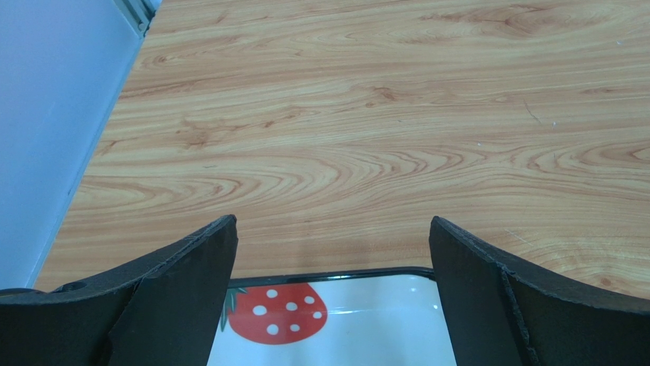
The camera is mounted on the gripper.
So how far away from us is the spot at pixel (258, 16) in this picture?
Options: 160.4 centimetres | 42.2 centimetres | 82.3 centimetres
42.2 centimetres
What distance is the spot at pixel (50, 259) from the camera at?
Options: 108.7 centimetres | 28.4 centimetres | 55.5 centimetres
28.4 centimetres
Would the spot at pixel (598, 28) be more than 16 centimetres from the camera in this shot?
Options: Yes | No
Yes
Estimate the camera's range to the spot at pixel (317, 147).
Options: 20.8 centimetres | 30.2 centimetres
30.2 centimetres
